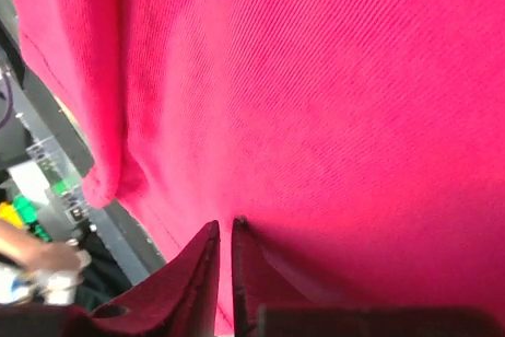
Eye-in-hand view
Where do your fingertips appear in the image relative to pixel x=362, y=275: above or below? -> above
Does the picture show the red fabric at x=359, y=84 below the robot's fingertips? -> no
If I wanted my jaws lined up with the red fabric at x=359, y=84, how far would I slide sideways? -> 0.027 meters right
